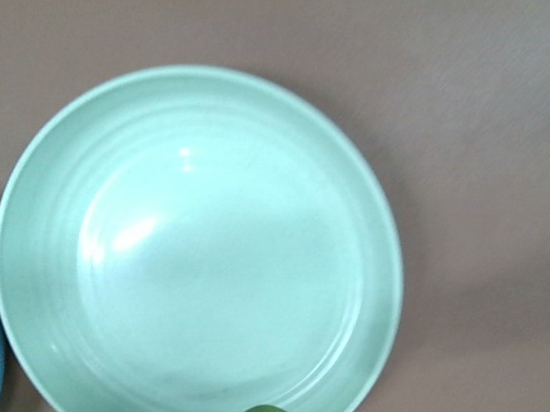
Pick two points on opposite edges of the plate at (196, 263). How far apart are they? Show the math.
True span ~ 19.5 cm
Edges: (1, 310), (389, 211)
Span in pixels = sqrt((389 - 1)**2 + (310 - 211)**2) = 400 px
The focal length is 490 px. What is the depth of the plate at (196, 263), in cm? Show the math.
Depth = focal length * true span / span in pixels = 490 * 19.5 / 400 = 23.9 cm
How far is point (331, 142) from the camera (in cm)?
21.4
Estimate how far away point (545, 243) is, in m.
0.240
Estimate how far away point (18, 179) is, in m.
0.227
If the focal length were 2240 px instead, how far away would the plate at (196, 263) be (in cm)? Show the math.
Depth = focal length * true span / span in pixels = 2240 * 19.5 / 400 = 109.2 cm
